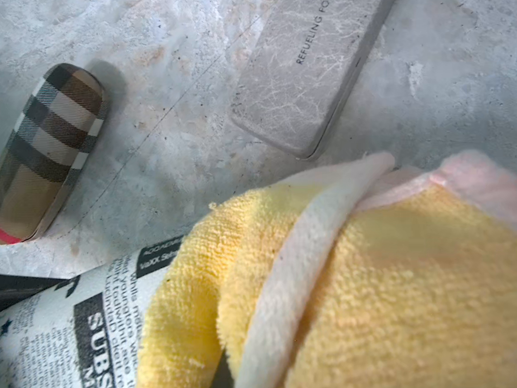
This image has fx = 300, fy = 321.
Because of the brown plaid case seen at (58, 126), which side of the frame is the safe lane, left or right?
a: right b: left
a: right
Suppose a half-photo thumbnail must exclude the brown plaid case seen at (58, 126). Which half, right or left, should it show?
a: left b: right
b: right
